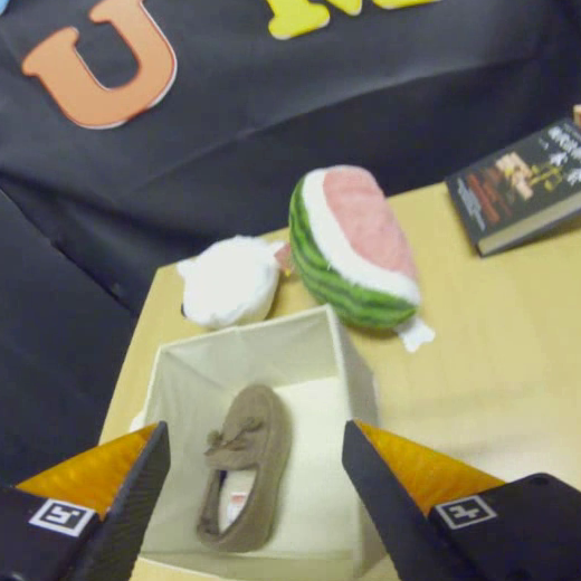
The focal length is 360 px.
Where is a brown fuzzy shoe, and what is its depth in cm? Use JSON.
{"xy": [247, 453], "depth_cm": 34.5}
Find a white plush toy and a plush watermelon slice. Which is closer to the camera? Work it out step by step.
White plush toy: pixel (232, 274), depth ≈ 50.6 cm
Plush watermelon slice: pixel (351, 251), depth ≈ 40.2 cm
Comparison: 40.2 < 50.6
Answer: plush watermelon slice
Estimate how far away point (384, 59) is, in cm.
52.2
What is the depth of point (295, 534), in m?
0.274
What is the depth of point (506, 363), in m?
0.321
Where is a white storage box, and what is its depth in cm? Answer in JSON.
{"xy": [292, 352], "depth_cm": 36.4}
